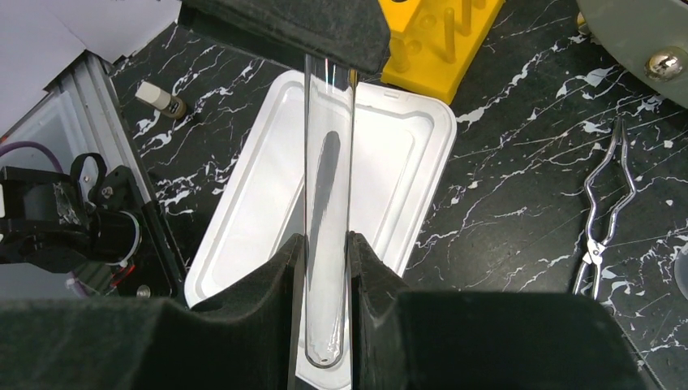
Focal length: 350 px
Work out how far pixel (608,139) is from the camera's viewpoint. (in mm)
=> approximately 297 mm
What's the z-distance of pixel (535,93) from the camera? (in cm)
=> approximately 32.4 cm
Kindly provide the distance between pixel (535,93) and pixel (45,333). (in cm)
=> approximately 37.3 cm
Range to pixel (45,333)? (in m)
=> approximately 0.032 m
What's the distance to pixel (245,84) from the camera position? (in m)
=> approximately 0.433 m
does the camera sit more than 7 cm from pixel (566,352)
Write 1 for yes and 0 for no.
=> 0
